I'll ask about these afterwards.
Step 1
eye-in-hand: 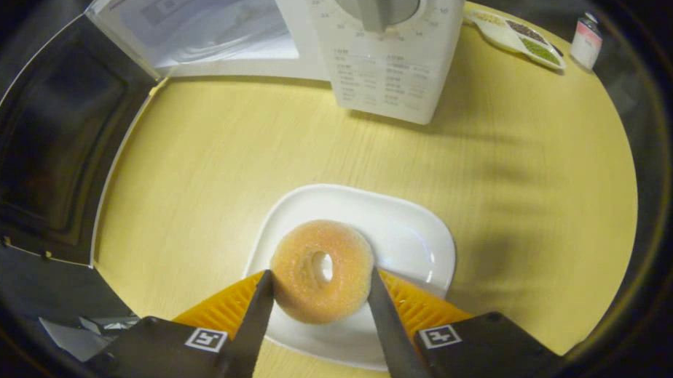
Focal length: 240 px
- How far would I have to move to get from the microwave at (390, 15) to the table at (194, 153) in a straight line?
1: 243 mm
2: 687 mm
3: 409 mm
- 1: 243 mm
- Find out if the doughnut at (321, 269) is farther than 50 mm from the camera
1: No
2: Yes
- 2: Yes
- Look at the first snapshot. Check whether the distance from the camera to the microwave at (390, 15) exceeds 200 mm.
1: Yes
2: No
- 2: No
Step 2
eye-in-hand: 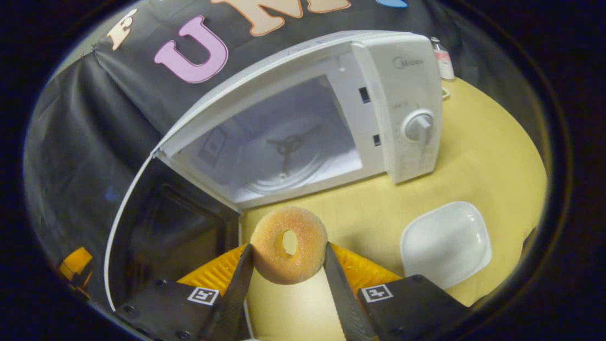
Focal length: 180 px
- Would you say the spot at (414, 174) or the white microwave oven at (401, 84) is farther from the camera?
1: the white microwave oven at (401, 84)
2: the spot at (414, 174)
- 2: the spot at (414, 174)
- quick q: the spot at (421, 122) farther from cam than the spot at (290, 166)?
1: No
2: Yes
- 1: No
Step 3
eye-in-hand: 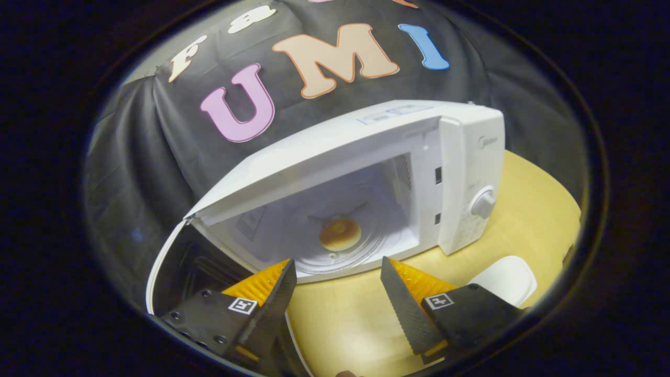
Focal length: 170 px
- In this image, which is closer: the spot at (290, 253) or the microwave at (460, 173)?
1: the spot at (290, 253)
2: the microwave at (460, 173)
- 2: the microwave at (460, 173)
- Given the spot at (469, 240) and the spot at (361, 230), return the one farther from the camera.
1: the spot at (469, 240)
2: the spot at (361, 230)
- 2: the spot at (361, 230)
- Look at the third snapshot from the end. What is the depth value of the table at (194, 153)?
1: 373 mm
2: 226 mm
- 2: 226 mm
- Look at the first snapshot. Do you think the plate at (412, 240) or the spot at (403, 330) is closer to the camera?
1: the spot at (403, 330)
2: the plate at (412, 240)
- 1: the spot at (403, 330)
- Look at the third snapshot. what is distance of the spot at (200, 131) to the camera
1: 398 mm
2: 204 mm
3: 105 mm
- 1: 398 mm
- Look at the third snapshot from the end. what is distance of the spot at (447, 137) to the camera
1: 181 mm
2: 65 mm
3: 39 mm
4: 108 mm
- 1: 181 mm
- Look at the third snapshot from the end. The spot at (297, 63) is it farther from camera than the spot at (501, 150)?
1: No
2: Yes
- 2: Yes
